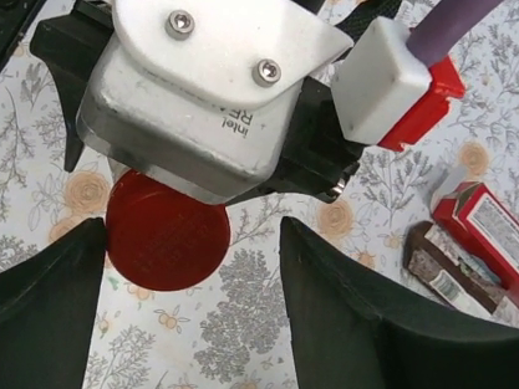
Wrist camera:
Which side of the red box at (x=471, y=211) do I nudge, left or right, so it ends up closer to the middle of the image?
right

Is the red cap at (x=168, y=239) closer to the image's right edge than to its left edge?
no

